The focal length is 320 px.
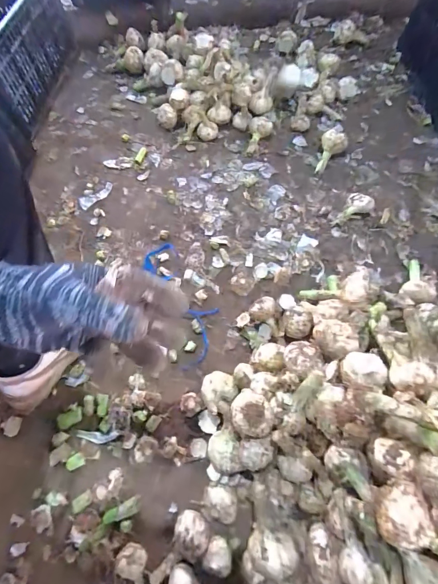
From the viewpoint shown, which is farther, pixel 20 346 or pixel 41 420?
pixel 41 420

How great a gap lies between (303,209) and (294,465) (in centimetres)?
48.2

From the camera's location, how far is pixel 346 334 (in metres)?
0.498

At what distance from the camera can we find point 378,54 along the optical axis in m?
0.937

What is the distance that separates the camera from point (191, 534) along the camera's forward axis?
18.96 inches

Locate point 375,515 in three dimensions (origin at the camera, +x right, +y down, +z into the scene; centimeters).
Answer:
(15.3, 21.8, 38.1)

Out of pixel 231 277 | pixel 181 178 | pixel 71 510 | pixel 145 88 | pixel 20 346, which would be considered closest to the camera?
pixel 20 346

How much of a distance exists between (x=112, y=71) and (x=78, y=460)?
99.8 cm

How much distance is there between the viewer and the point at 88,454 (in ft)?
1.772

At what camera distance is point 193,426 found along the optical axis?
1.861ft

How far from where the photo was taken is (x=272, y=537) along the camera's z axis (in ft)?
1.503

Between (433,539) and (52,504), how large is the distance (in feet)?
1.578

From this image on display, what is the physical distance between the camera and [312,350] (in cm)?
53.0

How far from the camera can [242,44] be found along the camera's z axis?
935mm

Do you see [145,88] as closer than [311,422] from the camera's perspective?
No

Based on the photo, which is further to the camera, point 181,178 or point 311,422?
point 181,178

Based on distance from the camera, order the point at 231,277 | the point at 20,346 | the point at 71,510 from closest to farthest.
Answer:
1. the point at 20,346
2. the point at 71,510
3. the point at 231,277

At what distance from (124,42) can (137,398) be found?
3.273 ft

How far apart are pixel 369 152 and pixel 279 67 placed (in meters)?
0.309

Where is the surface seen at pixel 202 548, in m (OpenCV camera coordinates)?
(-0.028, 0.334, 0.482)

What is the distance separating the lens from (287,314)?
60.1 centimetres

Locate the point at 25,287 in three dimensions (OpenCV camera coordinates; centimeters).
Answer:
(-13.4, -0.4, 21.2)

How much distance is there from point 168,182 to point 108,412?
0.493 m
